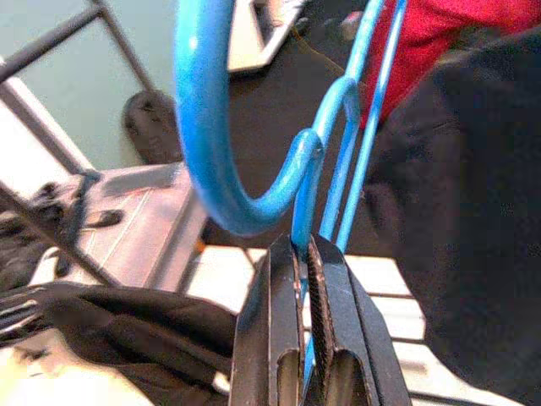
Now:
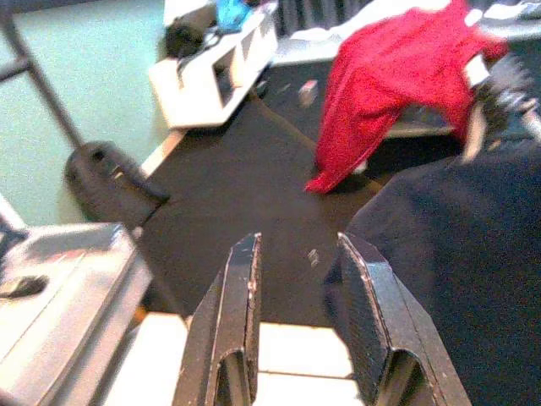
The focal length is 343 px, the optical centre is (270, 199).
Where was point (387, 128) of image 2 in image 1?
[439, 55]
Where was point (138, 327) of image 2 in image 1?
[199, 257]
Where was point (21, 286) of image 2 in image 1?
[102, 218]
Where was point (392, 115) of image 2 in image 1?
[445, 41]
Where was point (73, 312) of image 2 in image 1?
[147, 238]
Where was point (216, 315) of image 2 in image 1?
on the gripper
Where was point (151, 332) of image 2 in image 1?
[213, 261]
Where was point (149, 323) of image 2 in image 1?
[209, 254]
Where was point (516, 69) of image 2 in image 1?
out of view
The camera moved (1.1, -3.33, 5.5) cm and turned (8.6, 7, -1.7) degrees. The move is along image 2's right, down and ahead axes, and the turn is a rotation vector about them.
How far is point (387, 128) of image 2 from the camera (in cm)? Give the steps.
Same point in image 1: (439, 55)
Lens distortion: small
Corrected for the turn = (439, 55) rotated by (-8.6, -7, 1.7) degrees = (386, 122)
Shift in y = 122 - 128 = -6 px, too small to triangulate
Depth ~ 117.0 cm
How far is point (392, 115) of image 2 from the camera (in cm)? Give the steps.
Same point in image 1: (445, 41)
Lens distortion: small
Corrected for the turn = (445, 41) rotated by (-8.6, -7, 1.7) degrees = (391, 110)
Shift in y = 110 - 115 = -5 px, too small to triangulate
Depth ~ 114.7 cm
